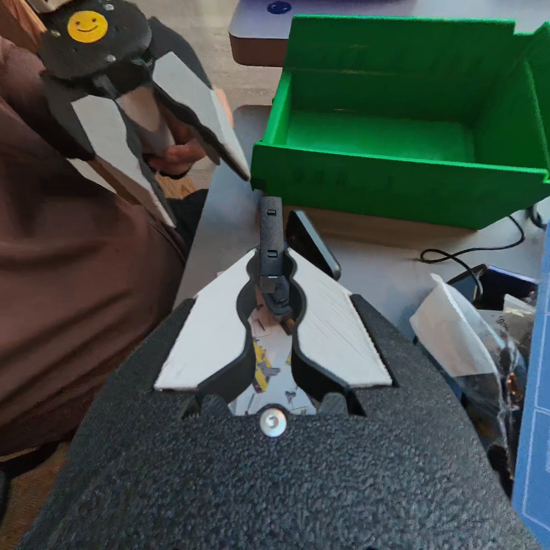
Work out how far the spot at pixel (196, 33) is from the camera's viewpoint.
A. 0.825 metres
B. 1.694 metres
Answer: B. 1.694 metres
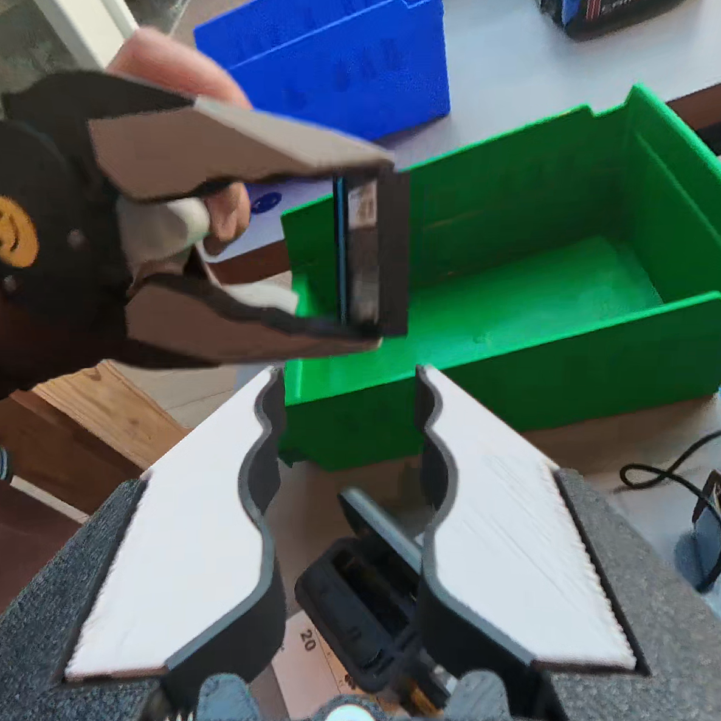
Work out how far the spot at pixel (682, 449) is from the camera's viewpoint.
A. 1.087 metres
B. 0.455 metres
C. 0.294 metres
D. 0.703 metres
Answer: C. 0.294 metres
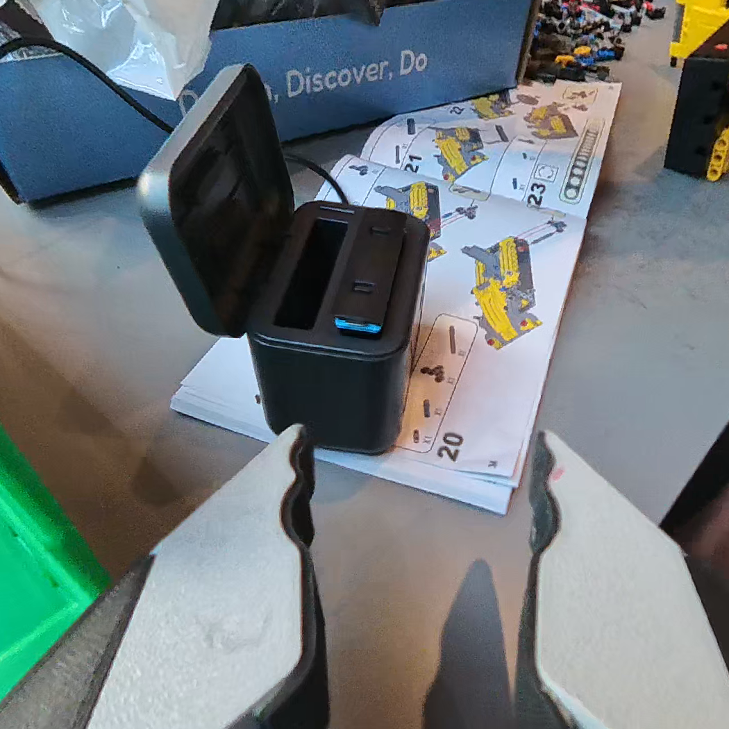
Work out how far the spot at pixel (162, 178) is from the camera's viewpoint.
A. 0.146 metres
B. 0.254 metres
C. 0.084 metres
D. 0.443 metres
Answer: A. 0.146 metres
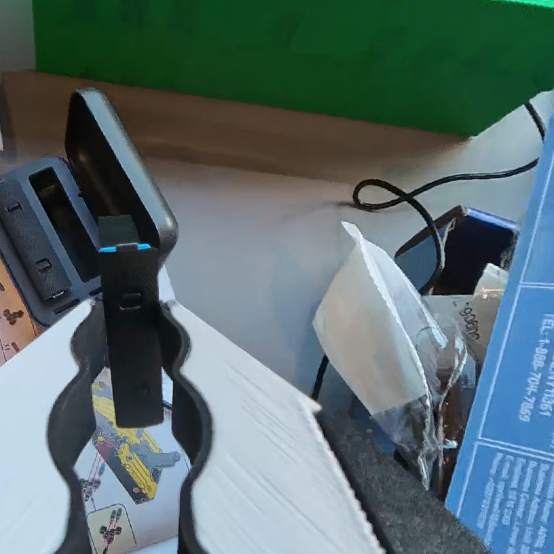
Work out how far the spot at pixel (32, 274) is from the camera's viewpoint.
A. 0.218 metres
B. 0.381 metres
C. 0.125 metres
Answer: A. 0.218 metres
